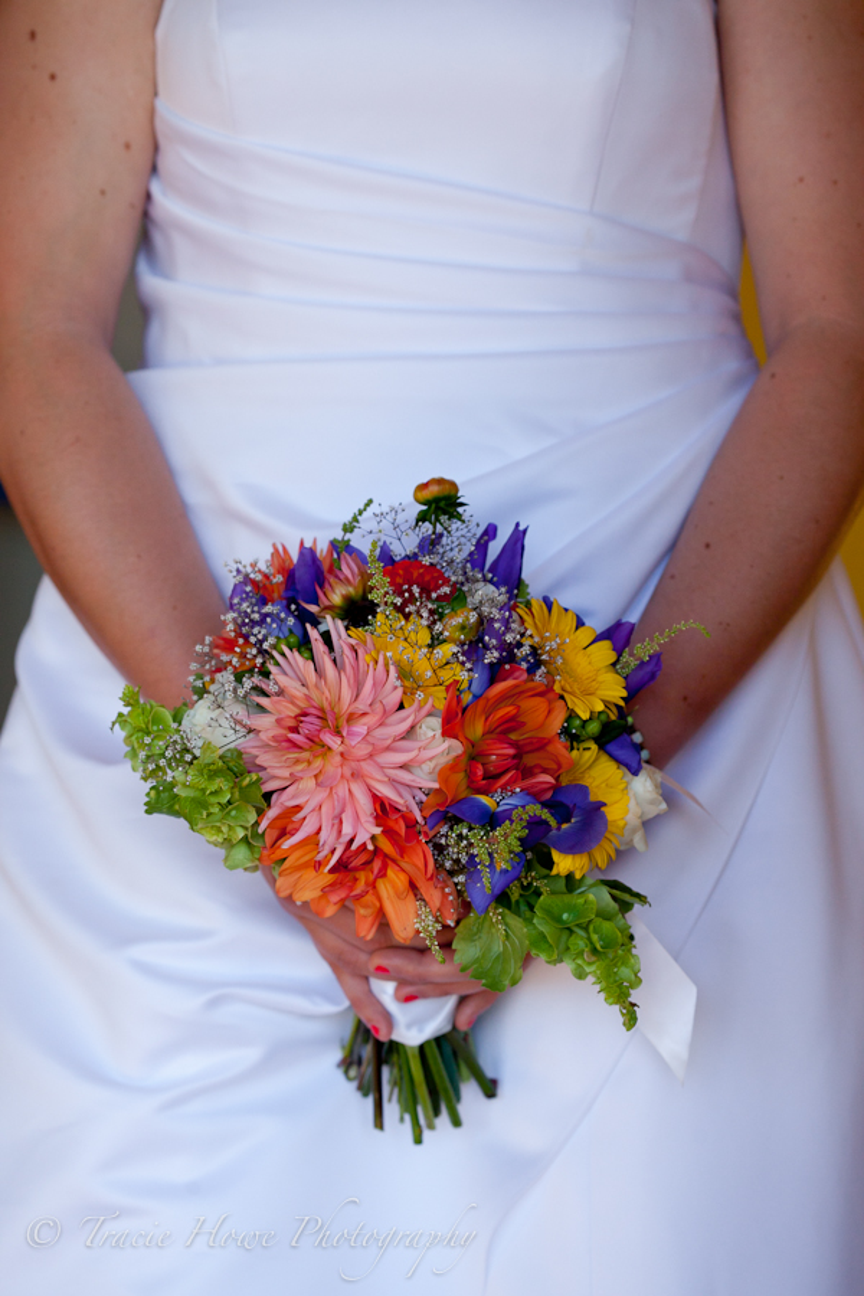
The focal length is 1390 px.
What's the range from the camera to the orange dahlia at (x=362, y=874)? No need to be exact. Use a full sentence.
From the lens, the orange dahlia at (x=362, y=874) is about 679 mm away.
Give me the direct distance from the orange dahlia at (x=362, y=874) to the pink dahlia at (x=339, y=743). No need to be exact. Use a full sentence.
The real-world distance between the orange dahlia at (x=362, y=874) and the pink dahlia at (x=339, y=743) is approximately 74 mm.
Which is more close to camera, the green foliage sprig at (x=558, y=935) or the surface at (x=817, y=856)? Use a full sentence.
In the comparison between the green foliage sprig at (x=558, y=935) and the surface at (x=817, y=856), the closer to the camera is the green foliage sprig at (x=558, y=935).
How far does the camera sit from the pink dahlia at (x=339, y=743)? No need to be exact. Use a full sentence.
Along the camera's viewing axis, the pink dahlia at (x=339, y=743) is 647 mm out.
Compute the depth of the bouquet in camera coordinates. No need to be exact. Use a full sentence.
From the viewpoint of this photo, the bouquet is 646 mm away.
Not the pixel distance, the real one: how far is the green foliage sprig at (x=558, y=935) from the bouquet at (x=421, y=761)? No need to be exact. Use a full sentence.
The real-world distance between the green foliage sprig at (x=558, y=935) and the bouquet at (x=421, y=761) is approximately 127 mm.
